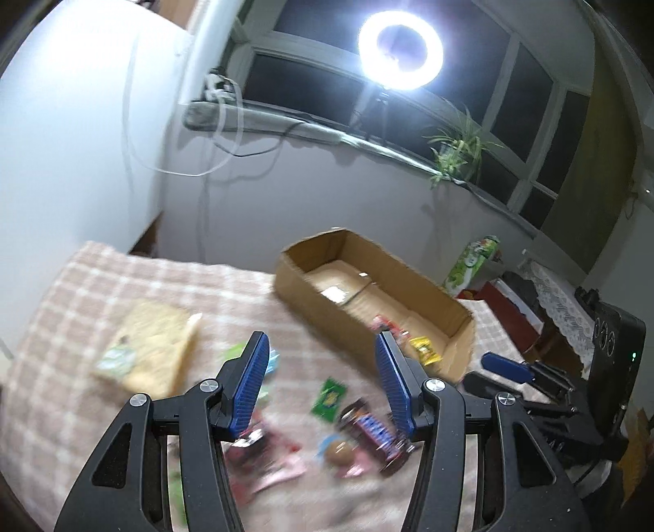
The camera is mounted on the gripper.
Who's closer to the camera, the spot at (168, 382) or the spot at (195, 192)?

the spot at (168, 382)

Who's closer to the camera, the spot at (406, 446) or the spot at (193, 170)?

the spot at (406, 446)

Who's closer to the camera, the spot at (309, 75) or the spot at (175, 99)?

the spot at (175, 99)

